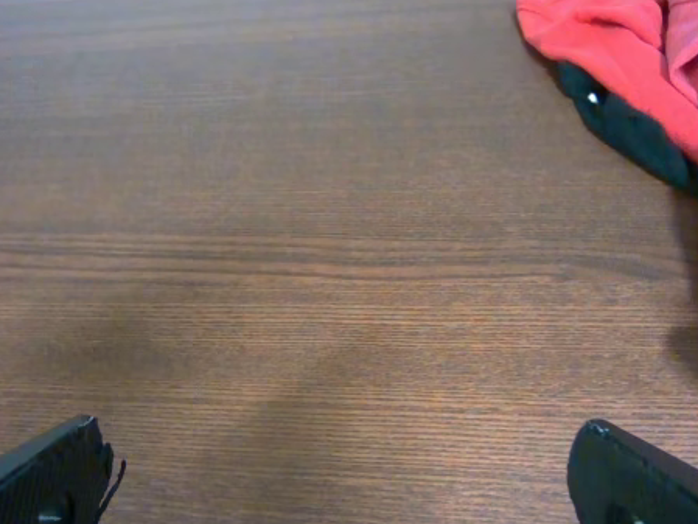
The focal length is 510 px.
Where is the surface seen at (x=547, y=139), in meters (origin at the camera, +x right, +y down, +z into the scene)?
(0.130, -0.081, 0.333)

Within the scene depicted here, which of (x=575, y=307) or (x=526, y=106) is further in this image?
(x=526, y=106)

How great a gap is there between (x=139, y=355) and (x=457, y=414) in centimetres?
15.6

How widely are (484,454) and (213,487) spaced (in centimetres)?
11.2

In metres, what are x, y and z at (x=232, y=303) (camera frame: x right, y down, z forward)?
(-0.062, 0.022, 0.265)

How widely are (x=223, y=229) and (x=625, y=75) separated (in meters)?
0.280

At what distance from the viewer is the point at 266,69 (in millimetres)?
415

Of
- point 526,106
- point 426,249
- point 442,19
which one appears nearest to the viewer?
point 426,249

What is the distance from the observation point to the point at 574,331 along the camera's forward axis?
241 mm

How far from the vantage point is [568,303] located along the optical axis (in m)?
0.251

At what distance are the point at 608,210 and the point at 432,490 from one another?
188mm

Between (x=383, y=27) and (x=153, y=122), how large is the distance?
21.8 centimetres

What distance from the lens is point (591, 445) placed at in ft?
0.296

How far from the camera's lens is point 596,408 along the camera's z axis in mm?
217

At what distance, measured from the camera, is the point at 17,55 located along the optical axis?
1.538 ft

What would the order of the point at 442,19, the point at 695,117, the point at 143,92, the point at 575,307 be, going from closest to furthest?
the point at 575,307
the point at 695,117
the point at 143,92
the point at 442,19

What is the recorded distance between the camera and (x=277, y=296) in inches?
10.50

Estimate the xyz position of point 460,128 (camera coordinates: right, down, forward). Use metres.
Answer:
(0.076, -0.092, 0.347)

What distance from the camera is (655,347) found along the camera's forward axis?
9.18 inches

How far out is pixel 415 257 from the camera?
27.6 centimetres

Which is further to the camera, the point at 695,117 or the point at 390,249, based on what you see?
the point at 695,117

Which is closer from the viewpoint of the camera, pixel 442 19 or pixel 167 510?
pixel 167 510

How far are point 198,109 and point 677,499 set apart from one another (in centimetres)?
38.6
